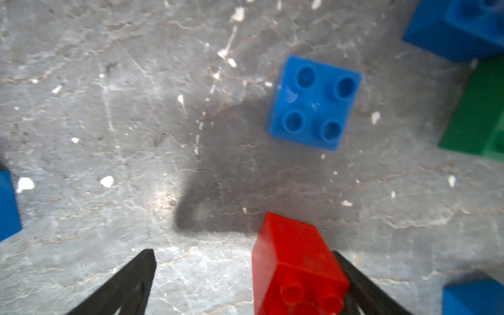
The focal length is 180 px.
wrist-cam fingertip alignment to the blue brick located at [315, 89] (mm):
right: 30, up: 79
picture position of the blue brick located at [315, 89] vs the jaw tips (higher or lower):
higher
